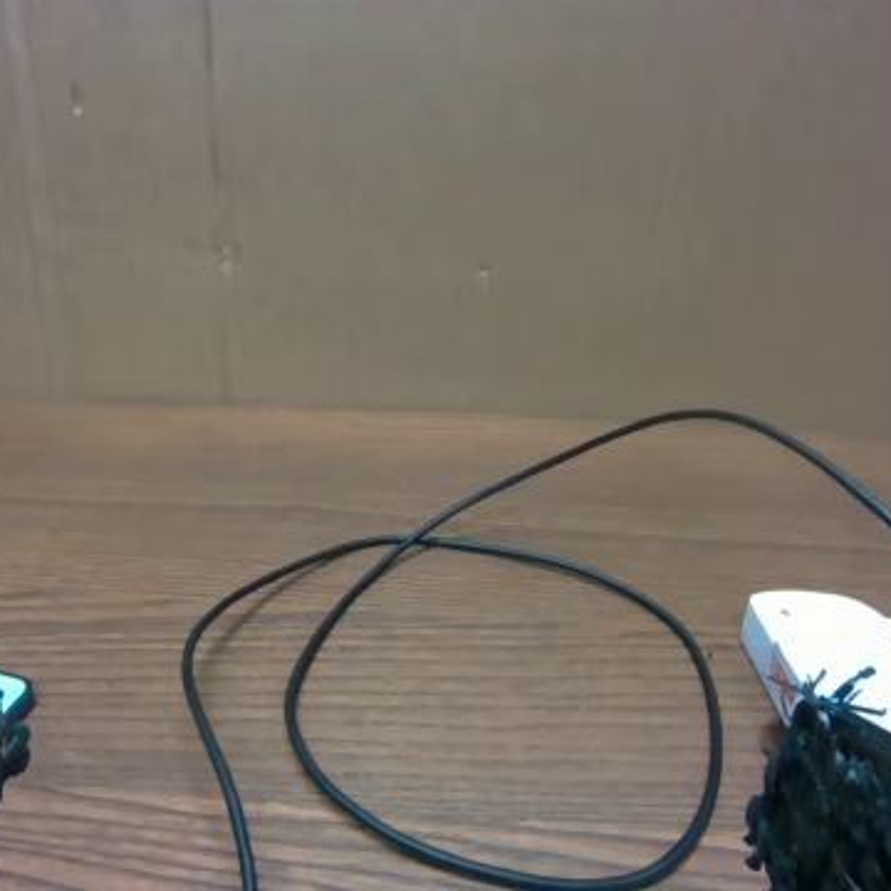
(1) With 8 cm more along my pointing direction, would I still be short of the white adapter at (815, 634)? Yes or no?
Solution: Yes.
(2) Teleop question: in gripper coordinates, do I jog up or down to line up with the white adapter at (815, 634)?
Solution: Down.
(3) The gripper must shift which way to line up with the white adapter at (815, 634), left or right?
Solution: right
